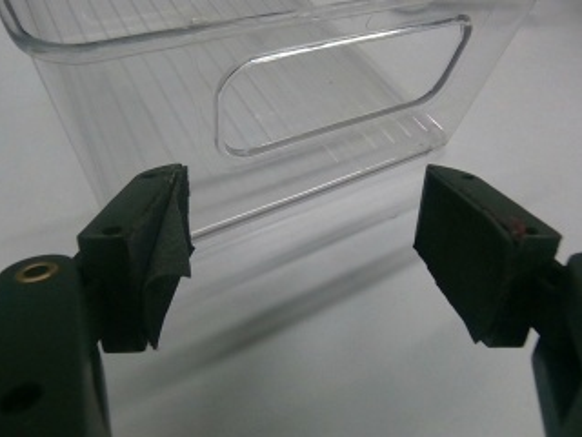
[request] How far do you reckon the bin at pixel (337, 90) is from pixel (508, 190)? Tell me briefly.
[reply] Close to 9.4 cm.
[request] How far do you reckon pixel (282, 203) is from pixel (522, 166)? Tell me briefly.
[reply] Close to 12.0 cm.
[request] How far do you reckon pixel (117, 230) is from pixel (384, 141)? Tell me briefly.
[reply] Close to 13.9 cm.
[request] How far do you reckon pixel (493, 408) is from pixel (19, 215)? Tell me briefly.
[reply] Close to 17.0 cm.
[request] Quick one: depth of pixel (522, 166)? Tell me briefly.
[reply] That's 18.9 cm.
